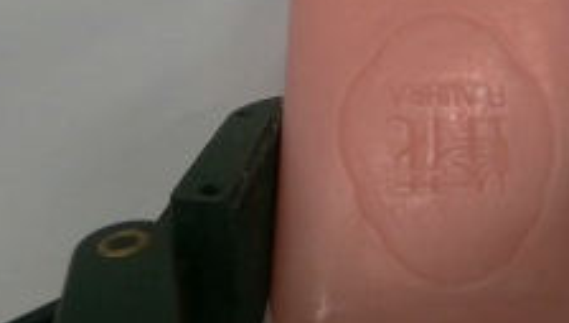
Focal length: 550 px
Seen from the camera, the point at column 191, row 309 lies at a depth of 7.6 centimeters.
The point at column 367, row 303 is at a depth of 7.6 centimeters.
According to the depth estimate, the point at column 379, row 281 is 7.6 centimeters from the camera.
